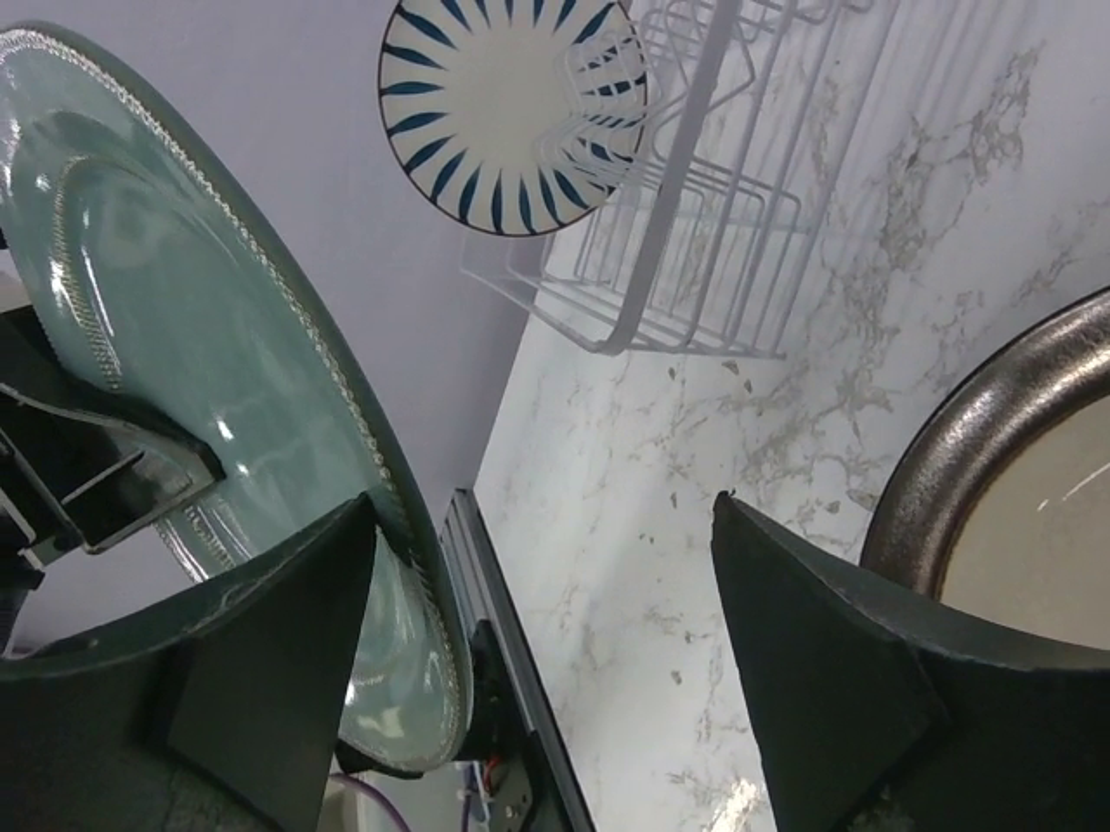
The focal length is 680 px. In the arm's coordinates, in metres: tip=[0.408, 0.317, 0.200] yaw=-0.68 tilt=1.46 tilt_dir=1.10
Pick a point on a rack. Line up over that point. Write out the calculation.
Rack: at (687, 264)
Going straight down, the gripper lands at: (1009, 587)
Error right in the image ≈ -0.149 m
Error up in the image ≈ 0.249 m
Image right, in the arm's axes = (cos(yaw), sin(yaw)) = (cos(-0.68), sin(-0.68)) = (0.778, -0.629)
Image up, in the arm's axes = (-sin(yaw), cos(yaw)) = (0.629, 0.778)
Move = error right * image right + error up * image up = -0.149 * (0.778, -0.629) + 0.249 * (0.629, 0.778) = (0.041, 0.287) m
Goal = tip + move = (0.408, 0.317) + (0.041, 0.287) = (0.449, 0.604) m
Length of the move = sqrt(0.041^2 + 0.287^2) = 0.290 m
Lined up before the move (within 0.02 m)? 0.290 >= 0.02, so no
